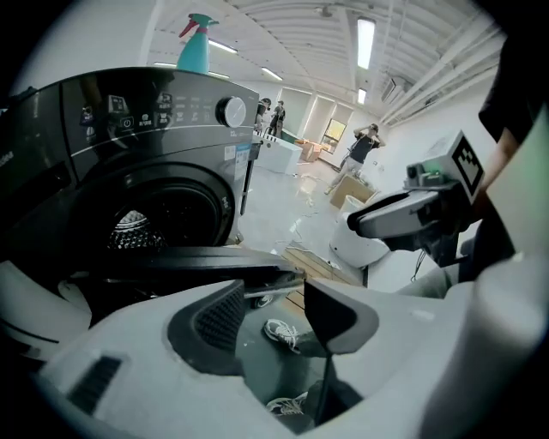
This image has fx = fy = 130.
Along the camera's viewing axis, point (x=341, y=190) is 90.0 inches out.
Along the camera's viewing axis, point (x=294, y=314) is 26.6 inches out.
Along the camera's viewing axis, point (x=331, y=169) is 185.7 inches out.
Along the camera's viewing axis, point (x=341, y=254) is 56.0 inches out.
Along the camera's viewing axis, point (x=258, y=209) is 67.1 inches out.
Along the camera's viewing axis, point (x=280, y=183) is 96.6 inches out.
